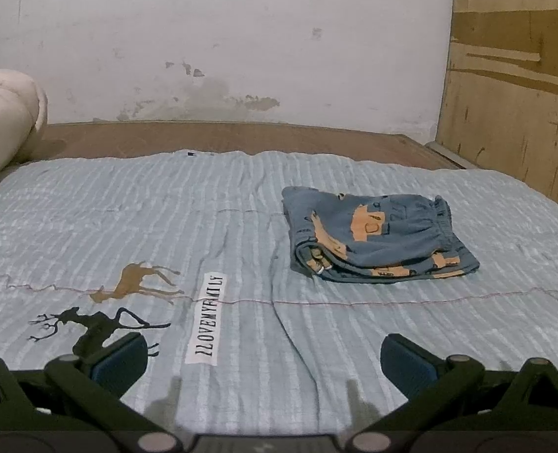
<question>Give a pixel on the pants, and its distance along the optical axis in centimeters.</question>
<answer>(377, 234), 41.9cm</answer>
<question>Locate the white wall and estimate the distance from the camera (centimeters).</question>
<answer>(212, 6), 130.3cm</answer>
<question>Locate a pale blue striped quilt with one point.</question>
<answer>(212, 222)</answer>
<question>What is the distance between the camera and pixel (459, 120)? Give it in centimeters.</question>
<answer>roughly 137.6cm</answer>
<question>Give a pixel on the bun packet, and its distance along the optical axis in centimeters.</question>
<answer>I don't see any bun packet in this image.</answer>
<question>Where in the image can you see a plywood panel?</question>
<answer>(557, 79)</answer>
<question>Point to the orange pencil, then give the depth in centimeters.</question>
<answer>I can't spot any orange pencil.</answer>
